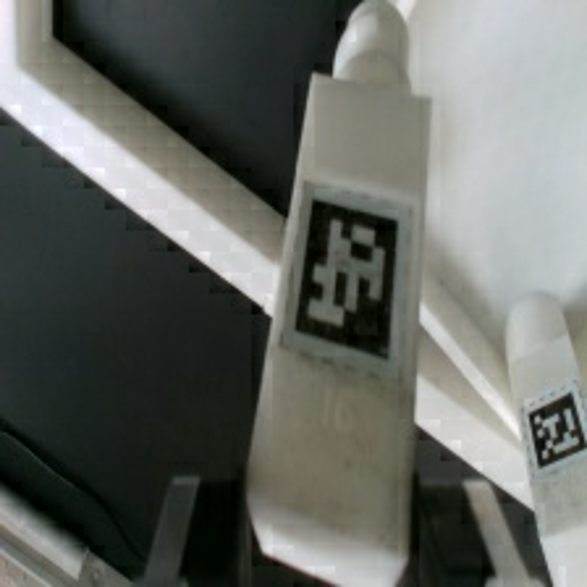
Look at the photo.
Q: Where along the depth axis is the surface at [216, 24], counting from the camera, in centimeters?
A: About 22.4 cm
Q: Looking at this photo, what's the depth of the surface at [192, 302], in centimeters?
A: About 29.2 cm
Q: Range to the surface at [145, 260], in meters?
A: About 0.286 m
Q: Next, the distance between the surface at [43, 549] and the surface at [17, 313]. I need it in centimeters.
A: About 16.3 cm
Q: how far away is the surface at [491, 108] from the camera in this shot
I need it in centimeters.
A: About 21.1 cm
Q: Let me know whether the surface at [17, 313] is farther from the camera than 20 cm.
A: Yep
